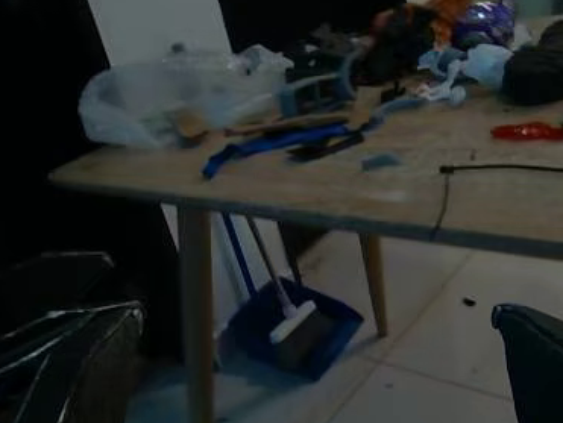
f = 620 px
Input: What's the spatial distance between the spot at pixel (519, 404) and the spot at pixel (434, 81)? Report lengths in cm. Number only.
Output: 70
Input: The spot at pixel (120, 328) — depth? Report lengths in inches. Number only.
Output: 4
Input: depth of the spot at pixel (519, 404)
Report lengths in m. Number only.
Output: 0.10
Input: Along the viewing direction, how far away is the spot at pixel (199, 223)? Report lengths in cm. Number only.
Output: 88
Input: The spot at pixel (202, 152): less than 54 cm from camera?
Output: no
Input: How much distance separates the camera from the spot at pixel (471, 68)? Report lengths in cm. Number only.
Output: 68
